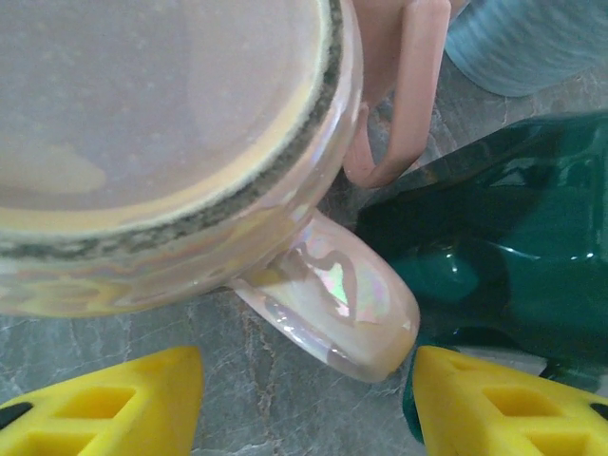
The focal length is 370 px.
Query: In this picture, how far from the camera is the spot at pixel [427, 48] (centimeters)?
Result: Roughly 11.2 centimeters.
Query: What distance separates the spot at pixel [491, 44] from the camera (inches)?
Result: I'd say 7.3 inches.
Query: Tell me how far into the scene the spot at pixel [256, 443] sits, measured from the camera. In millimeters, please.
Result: About 152 millimeters.
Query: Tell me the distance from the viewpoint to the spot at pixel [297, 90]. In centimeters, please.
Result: Depth: 5.2 centimeters.
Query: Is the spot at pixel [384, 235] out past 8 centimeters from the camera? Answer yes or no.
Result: Yes
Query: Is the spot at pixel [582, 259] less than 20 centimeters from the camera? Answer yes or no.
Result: Yes
